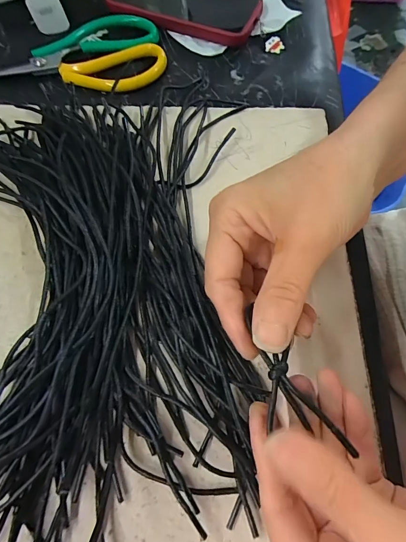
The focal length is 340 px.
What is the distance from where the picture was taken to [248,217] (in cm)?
16.3

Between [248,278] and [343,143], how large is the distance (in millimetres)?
85

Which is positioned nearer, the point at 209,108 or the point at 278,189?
the point at 278,189

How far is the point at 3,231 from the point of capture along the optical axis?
0.879ft

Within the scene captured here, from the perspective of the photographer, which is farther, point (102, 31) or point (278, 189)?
point (102, 31)

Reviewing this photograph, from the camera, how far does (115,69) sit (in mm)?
369

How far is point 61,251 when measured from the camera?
0.780 feet

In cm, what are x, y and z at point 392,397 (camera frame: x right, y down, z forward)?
(18.1, 12.0, 30.0)

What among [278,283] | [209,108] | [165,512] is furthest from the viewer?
[209,108]

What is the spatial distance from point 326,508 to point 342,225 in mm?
113

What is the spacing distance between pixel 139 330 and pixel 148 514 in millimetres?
100

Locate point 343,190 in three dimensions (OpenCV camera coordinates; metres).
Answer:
(0.067, -0.038, 0.153)

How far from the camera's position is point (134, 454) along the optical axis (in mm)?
201

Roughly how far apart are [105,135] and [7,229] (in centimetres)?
10.6

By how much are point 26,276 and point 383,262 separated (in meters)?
0.326

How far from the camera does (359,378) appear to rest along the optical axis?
0.666ft

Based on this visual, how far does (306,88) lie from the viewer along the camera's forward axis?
0.331m

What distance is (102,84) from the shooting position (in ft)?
1.147

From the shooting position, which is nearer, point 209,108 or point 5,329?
point 5,329

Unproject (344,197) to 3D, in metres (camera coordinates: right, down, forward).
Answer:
(0.068, -0.035, 0.153)

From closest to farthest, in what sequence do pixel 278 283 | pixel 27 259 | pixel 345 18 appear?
pixel 278 283
pixel 27 259
pixel 345 18

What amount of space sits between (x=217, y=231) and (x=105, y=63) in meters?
0.295

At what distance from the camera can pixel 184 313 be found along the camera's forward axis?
0.728 feet
